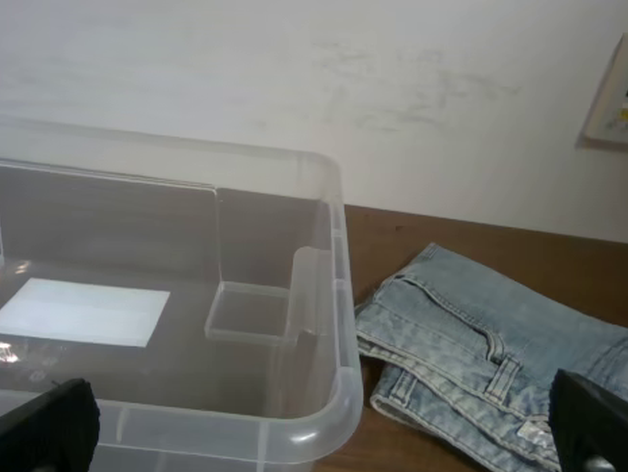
**Suppose another picture is butted against this photo's left edge. Is the container located at (x=122, y=258) nearer that shared border than the opposite edge? Format: JSON**
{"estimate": "yes"}

**Which way should the denim located at (x=473, y=338) slide to reach the farther side edge of the photo, right or left? Format: JSON**
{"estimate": "left"}

